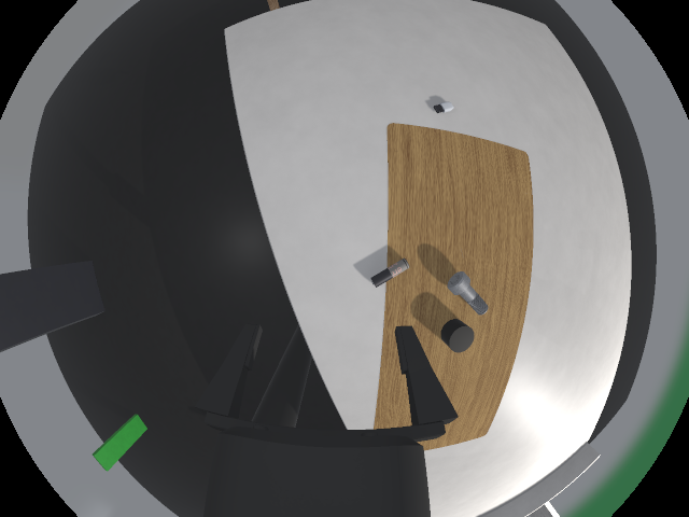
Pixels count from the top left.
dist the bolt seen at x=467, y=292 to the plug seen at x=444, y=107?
10.5 inches
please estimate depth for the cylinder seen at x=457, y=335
10.7 inches
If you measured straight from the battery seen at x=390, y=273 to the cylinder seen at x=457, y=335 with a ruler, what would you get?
5.0 inches
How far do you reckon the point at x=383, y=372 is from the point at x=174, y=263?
48.0 inches
